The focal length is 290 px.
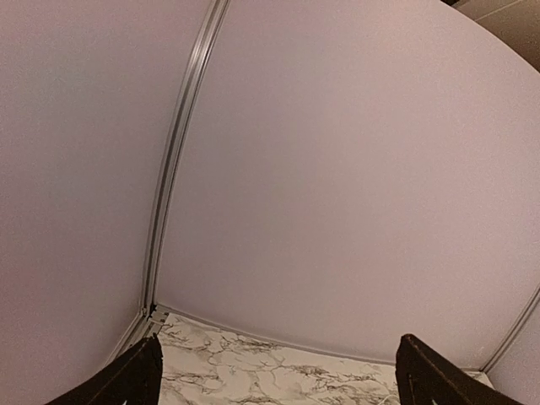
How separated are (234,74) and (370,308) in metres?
0.639

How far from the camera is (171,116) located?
0.520 metres

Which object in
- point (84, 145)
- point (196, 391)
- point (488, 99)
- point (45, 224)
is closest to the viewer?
point (45, 224)

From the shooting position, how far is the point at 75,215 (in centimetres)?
30.3

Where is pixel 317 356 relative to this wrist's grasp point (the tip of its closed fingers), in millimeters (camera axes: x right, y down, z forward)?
(113, 345, 597)

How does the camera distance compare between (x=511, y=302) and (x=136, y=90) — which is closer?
(x=136, y=90)

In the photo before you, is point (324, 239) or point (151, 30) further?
point (324, 239)

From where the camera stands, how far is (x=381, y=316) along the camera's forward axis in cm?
68.7

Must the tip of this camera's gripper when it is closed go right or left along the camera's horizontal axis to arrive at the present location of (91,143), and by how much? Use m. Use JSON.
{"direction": "left", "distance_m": 0.226}

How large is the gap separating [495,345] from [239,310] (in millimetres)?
922

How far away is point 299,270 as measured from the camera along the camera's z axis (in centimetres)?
65.2

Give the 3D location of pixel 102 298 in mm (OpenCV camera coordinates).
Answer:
(-318, 166, 440)

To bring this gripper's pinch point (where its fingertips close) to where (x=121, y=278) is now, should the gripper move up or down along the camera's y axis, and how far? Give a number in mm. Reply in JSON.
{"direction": "down", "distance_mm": 92}

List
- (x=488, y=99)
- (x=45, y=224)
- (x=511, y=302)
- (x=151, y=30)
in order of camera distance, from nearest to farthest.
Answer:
(x=45, y=224) → (x=151, y=30) → (x=488, y=99) → (x=511, y=302)

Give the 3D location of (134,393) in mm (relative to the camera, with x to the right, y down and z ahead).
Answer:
(-47, 62, 74)

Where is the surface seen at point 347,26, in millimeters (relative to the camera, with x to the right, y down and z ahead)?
(145, -366, 483)

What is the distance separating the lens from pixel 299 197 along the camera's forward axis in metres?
0.599

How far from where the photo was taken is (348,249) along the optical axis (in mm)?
632

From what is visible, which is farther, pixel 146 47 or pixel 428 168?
pixel 428 168

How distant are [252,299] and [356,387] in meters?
0.356

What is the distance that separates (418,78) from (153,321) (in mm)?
844

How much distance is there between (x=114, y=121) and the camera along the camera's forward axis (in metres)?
0.328

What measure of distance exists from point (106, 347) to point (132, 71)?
540mm

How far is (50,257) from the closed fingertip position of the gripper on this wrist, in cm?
32.2

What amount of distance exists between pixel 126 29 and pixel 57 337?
425 millimetres

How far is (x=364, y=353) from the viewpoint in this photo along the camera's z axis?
72.3 cm

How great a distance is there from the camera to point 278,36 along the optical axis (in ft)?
1.626
